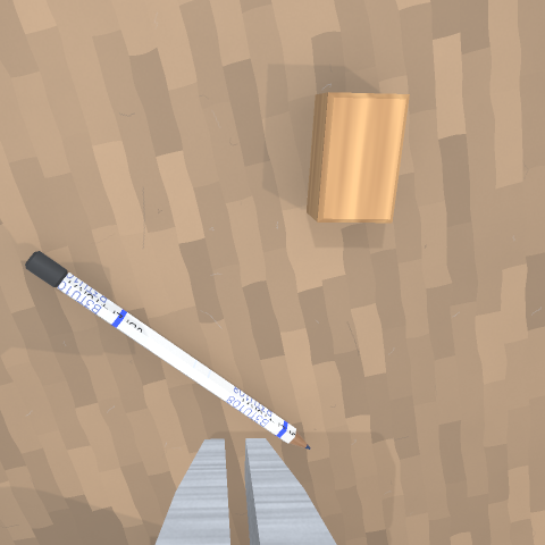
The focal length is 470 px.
The approach-axis offset between the TCP and the block located at (355, 156) is 0.03 meters.
Straight-line range from the fingertips to the pencil located at (160, 346): 0.05 meters.
The spot at pixel (419, 178) is at a depth of 0.16 meters.
